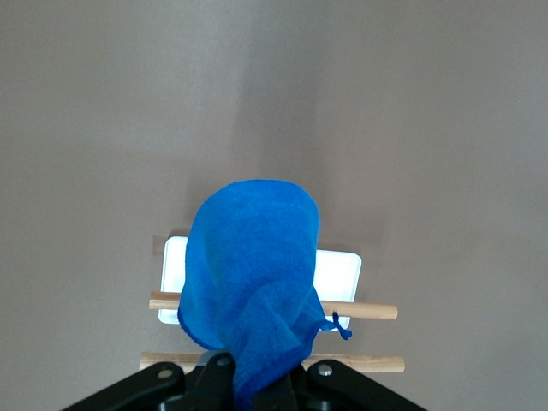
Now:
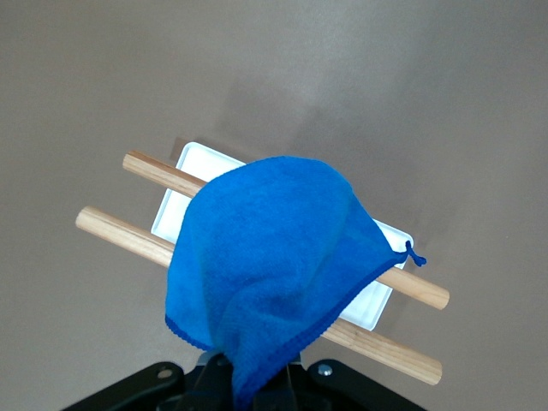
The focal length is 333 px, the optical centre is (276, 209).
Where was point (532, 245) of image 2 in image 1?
[436, 233]
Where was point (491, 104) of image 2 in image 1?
[391, 143]
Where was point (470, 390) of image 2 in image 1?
[417, 338]
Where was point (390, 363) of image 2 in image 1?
[372, 370]
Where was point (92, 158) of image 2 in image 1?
[81, 274]
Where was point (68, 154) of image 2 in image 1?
[56, 277]
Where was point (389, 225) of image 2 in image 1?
[340, 251]
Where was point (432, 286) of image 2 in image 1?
[384, 307]
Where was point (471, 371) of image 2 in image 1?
[415, 326]
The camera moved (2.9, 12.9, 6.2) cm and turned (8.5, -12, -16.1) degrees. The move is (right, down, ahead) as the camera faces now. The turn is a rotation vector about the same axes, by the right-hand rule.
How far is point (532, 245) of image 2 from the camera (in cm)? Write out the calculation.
In image 1: (436, 233)
Lens distortion: small
With the camera's turn undone = (436, 233) rotated by (-8.5, 12, 16.1) degrees = (516, 353)
Shift in y = 353 − 245 = 108 px
Pixels from centre = 353 − 209 = 144 px
Depth = (focal length × move down − pixels from centre × move ahead) / shift = (333 × 12.9 − 144 × 6.2) / 108 = (4295.7 − 892.8) / 108 = 3402.9 / 108 = 31.5 cm
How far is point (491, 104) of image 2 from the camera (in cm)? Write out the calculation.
In image 1: (391, 143)
Lens distortion: small
With the camera's turn undone = (391, 143) rotated by (-8.5, 12, 16.1) degrees = (482, 236)
Shift in y = 236 − 104 = 132 px
Pixels from centre = 236 − 209 = 27 px
Depth = (focal length × move down − pixels from centre × move ahead) / shift = (333 × 12.9 − 27 × 6.2) / 132 = (4295.7 − 167.4) / 132 = 4128.3 / 132 = 31.3 cm
